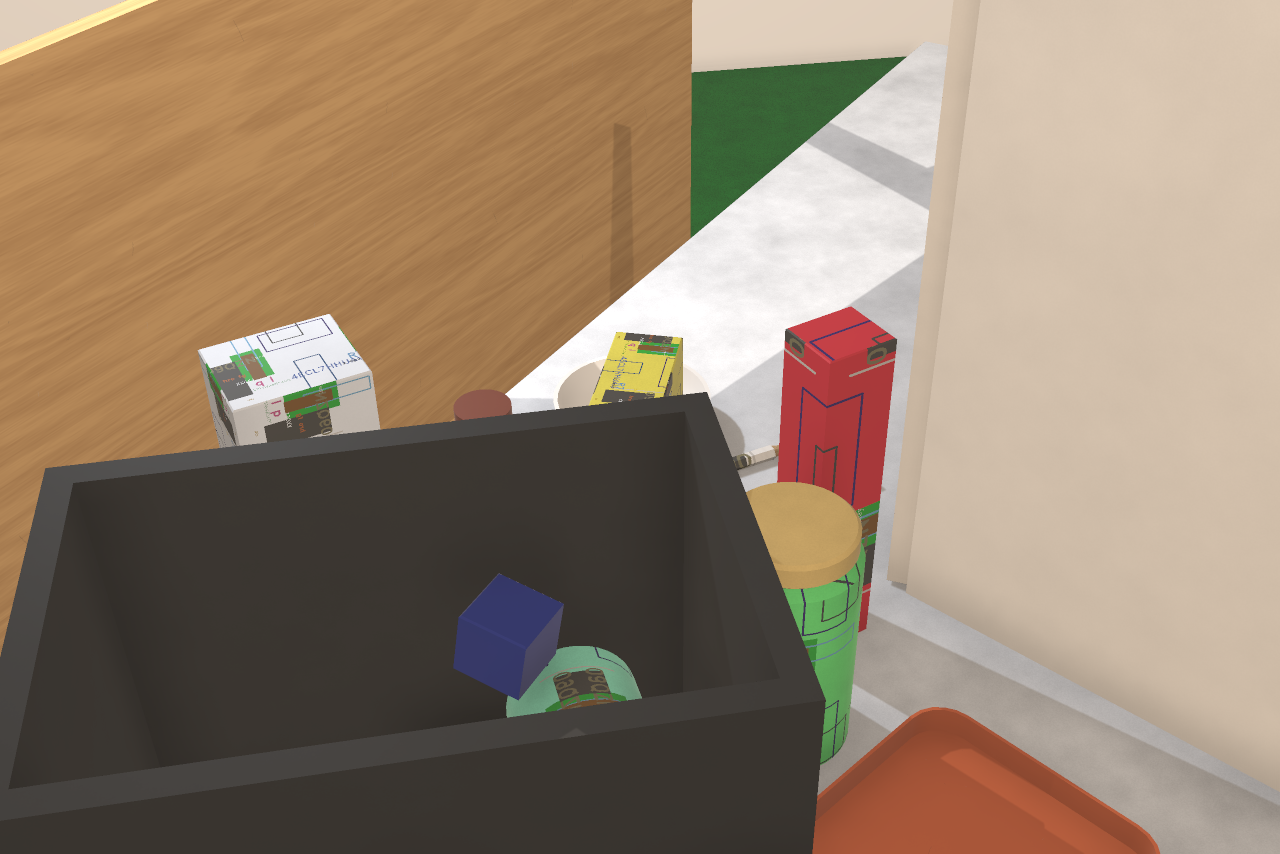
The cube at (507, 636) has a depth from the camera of 65.6 cm.
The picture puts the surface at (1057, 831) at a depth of 74.9 cm.
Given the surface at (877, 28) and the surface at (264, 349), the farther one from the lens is the surface at (877, 28).
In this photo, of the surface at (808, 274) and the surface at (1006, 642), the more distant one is the surface at (808, 274).
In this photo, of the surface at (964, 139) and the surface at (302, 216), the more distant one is the surface at (302, 216).
